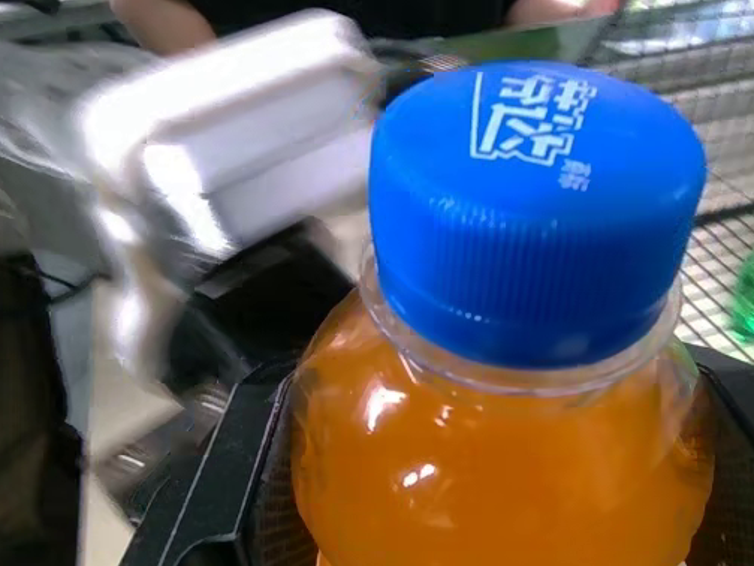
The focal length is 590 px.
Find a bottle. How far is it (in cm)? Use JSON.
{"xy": [518, 541], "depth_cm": 6.4}
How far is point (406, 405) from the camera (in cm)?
6.5
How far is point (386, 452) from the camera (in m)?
0.066
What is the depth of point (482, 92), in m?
0.061
